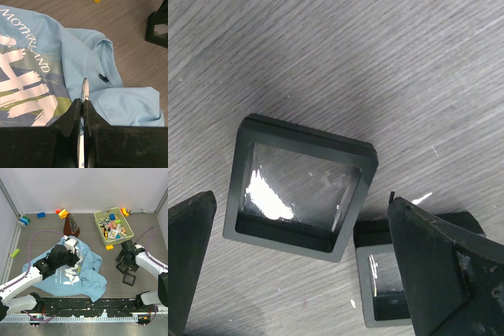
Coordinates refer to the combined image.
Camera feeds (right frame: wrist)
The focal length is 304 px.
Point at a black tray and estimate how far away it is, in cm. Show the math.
Location: (307, 137)
Opposite edges: (231, 174), (363, 203)
Span in pixels = √((363 - 231)² + (203 - 174)²) = 135 px
Physical span ≈ 7.0 cm
Distance = focal length · physical span / span in pixels = 304 · 7.0 / 135 = 15.8 cm
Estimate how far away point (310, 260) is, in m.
0.202
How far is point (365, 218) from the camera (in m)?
0.183
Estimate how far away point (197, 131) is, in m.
0.167
